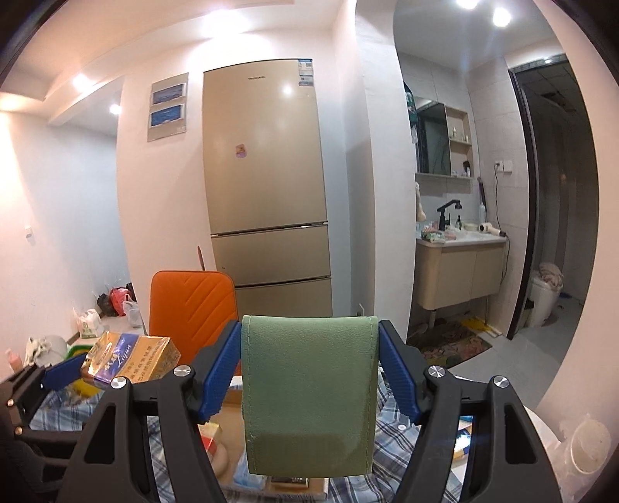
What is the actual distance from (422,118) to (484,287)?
4.208ft

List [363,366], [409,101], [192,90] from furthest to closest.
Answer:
[192,90]
[409,101]
[363,366]

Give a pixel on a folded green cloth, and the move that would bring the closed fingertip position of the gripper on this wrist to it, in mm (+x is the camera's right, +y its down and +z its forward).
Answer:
(310, 391), offset (-1, 25, -29)

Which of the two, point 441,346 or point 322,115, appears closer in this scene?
point 322,115

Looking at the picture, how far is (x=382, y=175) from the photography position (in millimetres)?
1076

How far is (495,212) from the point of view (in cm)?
146.0

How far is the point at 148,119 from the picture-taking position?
1189mm

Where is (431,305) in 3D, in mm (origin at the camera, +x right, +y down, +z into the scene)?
(743, 270, 1291)

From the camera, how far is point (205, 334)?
630mm

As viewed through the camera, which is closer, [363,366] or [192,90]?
[363,366]

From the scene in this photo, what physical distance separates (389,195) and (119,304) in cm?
296.2

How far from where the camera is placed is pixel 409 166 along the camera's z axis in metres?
1.073

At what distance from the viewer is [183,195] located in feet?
4.545

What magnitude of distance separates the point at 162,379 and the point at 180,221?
5.313 ft

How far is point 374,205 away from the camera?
3.692 ft

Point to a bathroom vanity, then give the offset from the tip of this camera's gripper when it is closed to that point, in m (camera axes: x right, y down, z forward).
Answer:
[460,271], offset (0.924, 0.028, 1.111)

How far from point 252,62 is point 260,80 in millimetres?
120

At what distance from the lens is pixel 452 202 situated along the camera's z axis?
4.517 ft

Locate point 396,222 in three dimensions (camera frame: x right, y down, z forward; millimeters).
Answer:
(440, -196, 1139)
